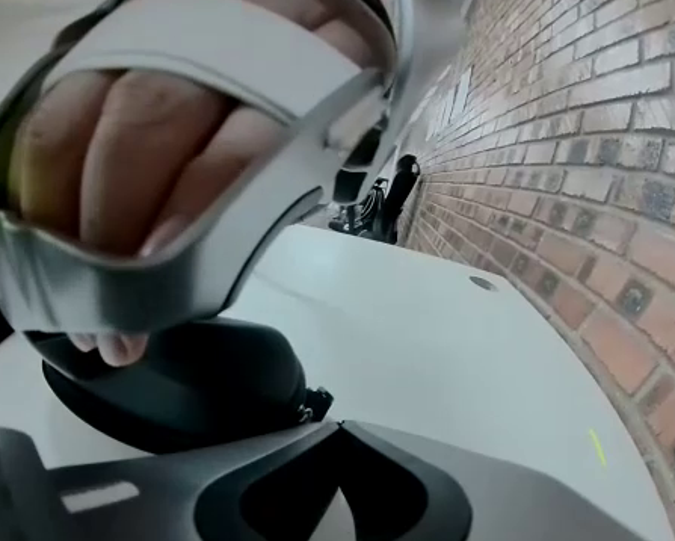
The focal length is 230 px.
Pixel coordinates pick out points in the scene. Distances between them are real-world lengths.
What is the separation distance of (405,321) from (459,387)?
0.085 meters

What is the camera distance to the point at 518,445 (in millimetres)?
99

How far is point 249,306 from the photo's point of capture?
20.0 centimetres

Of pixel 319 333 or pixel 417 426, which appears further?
pixel 319 333

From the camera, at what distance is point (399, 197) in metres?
1.771

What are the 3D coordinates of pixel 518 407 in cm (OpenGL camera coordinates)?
(14.3, -10.1, -12.9)

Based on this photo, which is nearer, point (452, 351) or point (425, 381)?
point (425, 381)

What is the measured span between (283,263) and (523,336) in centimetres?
31.9

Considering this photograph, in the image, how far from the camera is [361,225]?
73.45 inches

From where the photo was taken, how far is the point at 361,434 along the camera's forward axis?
0.066m

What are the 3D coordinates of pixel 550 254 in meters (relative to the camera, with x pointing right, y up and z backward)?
(0.363, 0.042, -0.311)

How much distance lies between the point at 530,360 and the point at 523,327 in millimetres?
80

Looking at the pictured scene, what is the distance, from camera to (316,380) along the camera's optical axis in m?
0.138

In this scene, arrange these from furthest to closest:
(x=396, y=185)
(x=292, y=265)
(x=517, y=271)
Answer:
(x=396, y=185)
(x=517, y=271)
(x=292, y=265)

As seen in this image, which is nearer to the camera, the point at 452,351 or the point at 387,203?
the point at 452,351

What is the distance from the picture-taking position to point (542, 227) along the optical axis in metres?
0.345

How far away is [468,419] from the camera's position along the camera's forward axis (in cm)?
11.9

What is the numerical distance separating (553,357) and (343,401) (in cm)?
26.1

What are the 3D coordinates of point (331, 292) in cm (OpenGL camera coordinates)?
(-0.7, -2.3, -24.7)

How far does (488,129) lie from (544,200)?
0.488 metres

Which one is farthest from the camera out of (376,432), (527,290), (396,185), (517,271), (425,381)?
(396,185)

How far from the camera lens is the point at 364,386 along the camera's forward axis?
13.8 cm

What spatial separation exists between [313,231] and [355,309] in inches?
10.70
